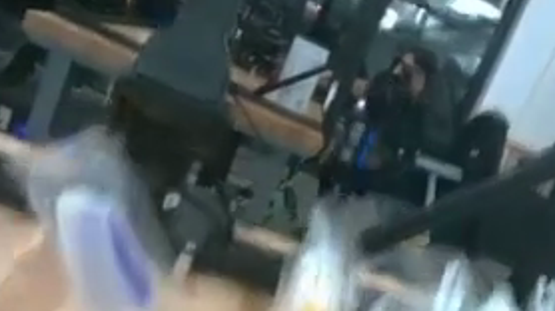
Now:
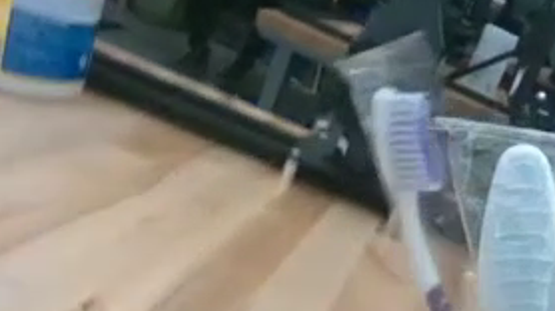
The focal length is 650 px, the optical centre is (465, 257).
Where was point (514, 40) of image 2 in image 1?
[324, 55]
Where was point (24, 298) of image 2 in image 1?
out of view
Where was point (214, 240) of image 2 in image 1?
out of view
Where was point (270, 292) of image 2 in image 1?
out of view
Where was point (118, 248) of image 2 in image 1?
out of view
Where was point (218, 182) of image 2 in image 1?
out of view
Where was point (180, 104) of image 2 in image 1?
out of view
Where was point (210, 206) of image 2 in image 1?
out of view
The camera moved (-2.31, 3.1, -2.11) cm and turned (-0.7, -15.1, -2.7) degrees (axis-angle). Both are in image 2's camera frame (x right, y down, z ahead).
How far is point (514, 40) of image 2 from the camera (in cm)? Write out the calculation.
In image 1: (324, 55)
Lens distortion: small
Corrected for the turn = (324, 55) rotated by (0.7, 15.1, 2.7) degrees = (507, 48)
Disparity in y = 48 - 40 = 8 px, too small to triangulate
Depth by eye ~ 196.8 cm
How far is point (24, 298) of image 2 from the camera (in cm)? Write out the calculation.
In image 1: out of view, so can't triangulate
Depth by eye ~ 29.5 cm
